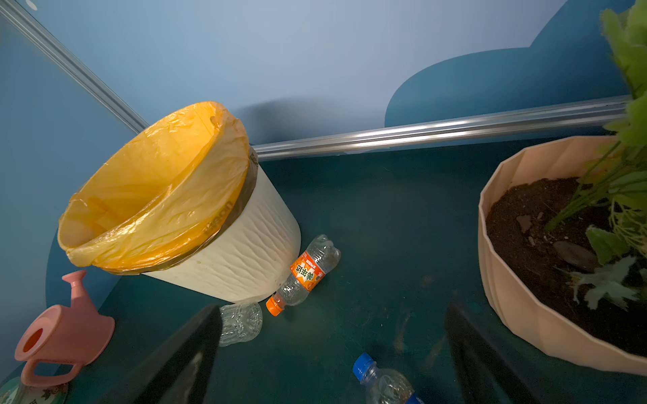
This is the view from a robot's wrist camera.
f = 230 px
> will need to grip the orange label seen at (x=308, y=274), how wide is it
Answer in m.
0.053
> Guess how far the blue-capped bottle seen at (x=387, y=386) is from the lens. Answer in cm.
28.0
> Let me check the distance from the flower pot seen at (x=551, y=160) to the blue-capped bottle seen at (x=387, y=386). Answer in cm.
32.0
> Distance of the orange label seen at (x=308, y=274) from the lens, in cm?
40.4
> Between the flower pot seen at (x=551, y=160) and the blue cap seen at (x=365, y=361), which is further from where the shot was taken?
blue cap
